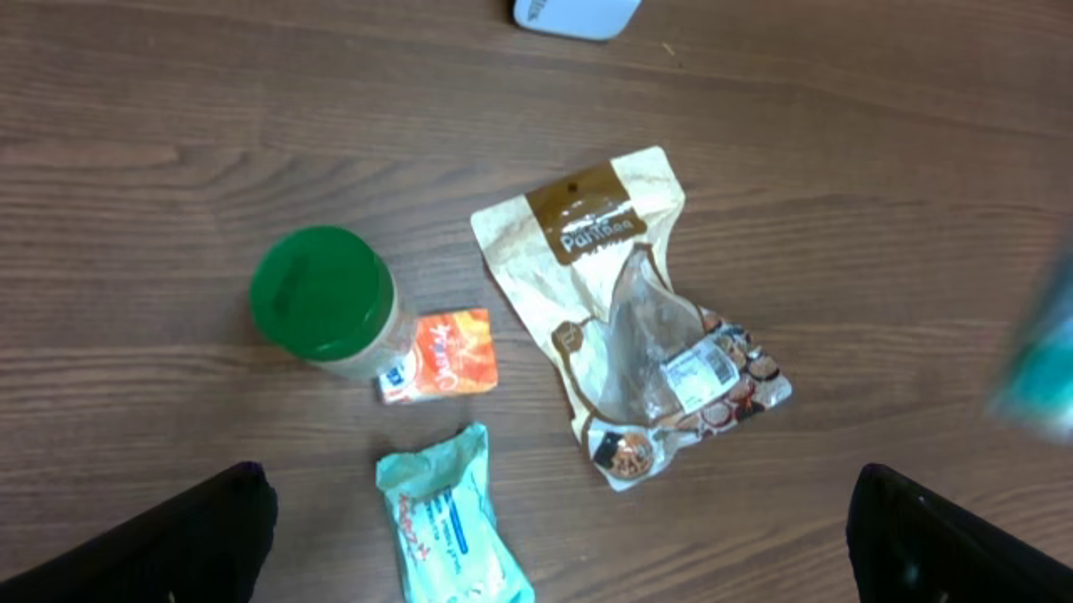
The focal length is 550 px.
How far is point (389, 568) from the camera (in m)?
0.347
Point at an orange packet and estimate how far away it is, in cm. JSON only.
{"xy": [448, 367], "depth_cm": 34.3}
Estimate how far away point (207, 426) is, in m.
0.323
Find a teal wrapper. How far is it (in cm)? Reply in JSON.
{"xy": [460, 568], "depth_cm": 33.4}
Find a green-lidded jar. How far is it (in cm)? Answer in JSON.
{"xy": [332, 315], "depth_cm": 26.5}
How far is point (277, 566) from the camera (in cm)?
32.7
